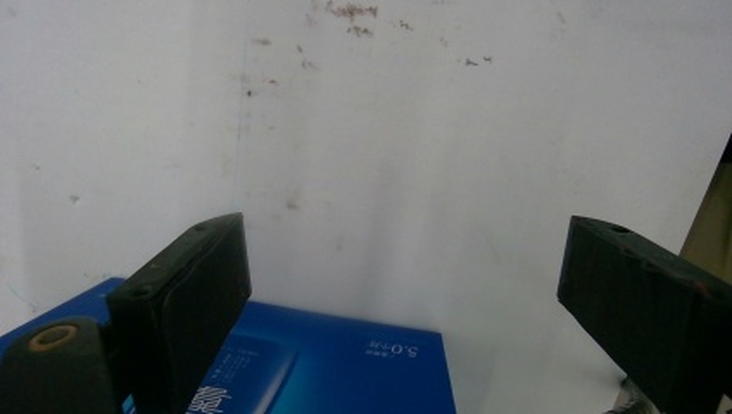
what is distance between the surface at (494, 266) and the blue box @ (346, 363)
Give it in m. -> 0.116 m.
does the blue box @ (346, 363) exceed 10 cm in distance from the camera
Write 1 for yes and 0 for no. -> 1
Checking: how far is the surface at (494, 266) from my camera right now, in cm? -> 25.4 cm.
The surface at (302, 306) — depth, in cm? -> 27.1 cm.
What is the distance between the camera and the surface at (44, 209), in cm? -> 26.7 cm.
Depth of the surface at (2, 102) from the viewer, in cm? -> 24.9 cm.
